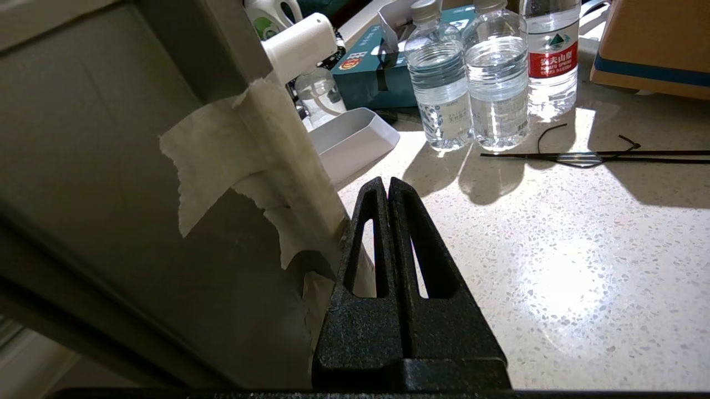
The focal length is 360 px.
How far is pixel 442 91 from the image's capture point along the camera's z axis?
1.535 feet

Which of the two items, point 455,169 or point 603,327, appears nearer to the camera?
point 603,327

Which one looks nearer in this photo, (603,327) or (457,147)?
(603,327)

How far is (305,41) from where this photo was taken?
572 mm

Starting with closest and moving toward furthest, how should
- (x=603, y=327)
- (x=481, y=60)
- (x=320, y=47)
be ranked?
1. (x=603, y=327)
2. (x=481, y=60)
3. (x=320, y=47)

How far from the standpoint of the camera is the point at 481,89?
44.0 centimetres

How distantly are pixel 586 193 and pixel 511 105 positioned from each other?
0.14m

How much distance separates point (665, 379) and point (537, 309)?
0.09 metres

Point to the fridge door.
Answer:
(261, 165)

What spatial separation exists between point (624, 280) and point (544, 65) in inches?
11.19

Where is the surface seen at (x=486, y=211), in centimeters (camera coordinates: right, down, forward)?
(15.1, 1.3, 42.0)

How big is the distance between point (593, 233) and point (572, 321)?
0.333ft

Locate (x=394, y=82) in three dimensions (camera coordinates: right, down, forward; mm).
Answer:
(63, -201, 613)

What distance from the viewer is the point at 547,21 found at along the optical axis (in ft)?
1.39

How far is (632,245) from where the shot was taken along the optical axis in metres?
0.33

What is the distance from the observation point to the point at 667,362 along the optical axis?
0.26 meters

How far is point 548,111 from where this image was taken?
0.49 m

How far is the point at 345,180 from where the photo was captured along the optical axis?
0.56 metres

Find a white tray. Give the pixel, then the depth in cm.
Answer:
(355, 141), 54.5 cm
